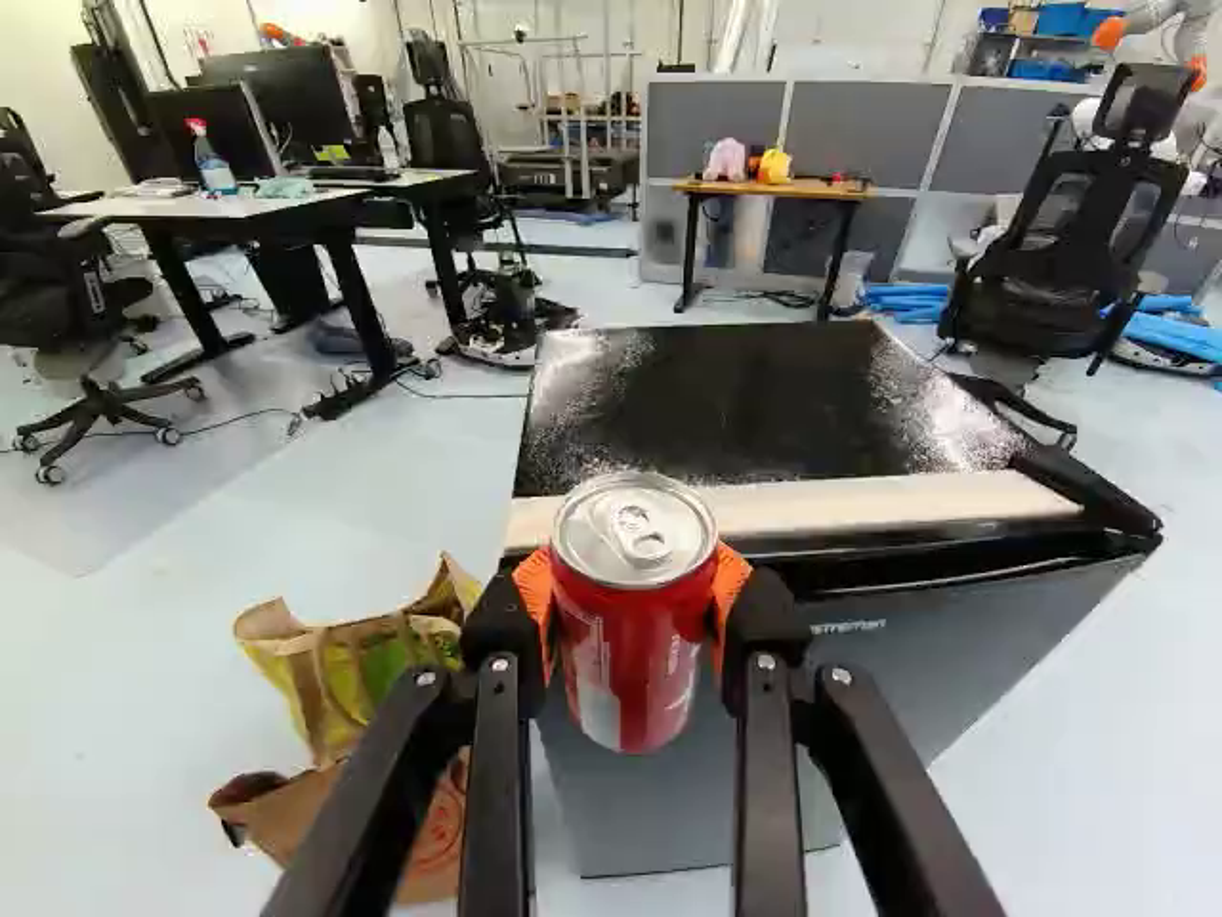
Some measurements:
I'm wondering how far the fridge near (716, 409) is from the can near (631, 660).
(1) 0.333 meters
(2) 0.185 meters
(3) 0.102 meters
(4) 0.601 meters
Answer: (1) 0.333 meters
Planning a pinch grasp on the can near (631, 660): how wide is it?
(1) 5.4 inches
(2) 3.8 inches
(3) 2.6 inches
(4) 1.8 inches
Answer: (4) 1.8 inches
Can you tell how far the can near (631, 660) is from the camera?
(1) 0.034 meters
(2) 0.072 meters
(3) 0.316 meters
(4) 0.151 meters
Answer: (4) 0.151 meters
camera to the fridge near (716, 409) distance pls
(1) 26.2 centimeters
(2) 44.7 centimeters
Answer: (2) 44.7 centimeters
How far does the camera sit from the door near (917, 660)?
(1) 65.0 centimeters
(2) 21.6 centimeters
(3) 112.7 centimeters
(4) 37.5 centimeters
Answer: (4) 37.5 centimeters
